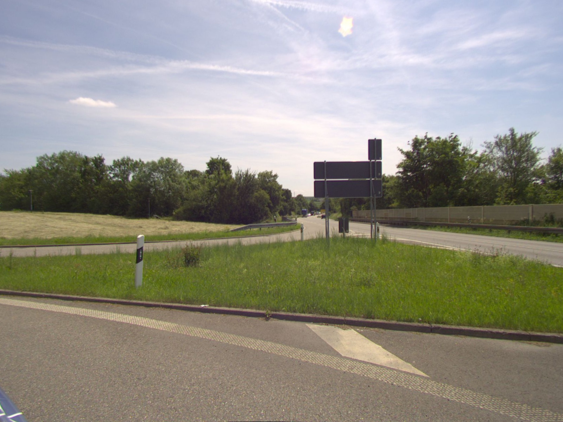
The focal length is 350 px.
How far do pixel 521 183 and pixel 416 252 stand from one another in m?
28.8

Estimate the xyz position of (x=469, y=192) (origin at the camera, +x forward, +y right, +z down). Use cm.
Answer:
(3854, 2008, -193)

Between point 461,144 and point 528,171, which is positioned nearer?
point 528,171

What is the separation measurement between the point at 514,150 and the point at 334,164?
28979 mm

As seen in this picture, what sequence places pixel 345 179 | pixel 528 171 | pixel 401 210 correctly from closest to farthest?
pixel 345 179 → pixel 528 171 → pixel 401 210

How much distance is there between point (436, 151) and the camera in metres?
40.7

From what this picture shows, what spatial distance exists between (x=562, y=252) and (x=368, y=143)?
342 inches

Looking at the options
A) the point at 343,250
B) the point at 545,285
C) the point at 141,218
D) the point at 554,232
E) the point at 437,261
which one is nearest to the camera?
the point at 545,285

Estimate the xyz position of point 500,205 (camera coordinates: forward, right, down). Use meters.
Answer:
(31.05, 18.71, -0.45)

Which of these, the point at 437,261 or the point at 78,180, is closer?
the point at 437,261

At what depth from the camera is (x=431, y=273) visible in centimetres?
741

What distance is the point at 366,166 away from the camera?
51.1 feet

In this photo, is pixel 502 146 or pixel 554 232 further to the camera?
pixel 502 146

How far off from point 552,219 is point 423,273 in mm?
20562

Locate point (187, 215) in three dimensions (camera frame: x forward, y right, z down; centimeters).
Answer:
(5112, -1398, 71)

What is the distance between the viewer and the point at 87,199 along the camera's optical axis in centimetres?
6150

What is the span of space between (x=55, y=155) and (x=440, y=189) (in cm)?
6708

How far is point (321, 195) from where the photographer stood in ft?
50.4

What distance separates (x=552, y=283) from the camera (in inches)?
257

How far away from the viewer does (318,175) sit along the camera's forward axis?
1534 cm

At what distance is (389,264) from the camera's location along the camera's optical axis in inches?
357

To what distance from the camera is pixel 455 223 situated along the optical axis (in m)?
33.3

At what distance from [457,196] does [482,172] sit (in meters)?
9.21
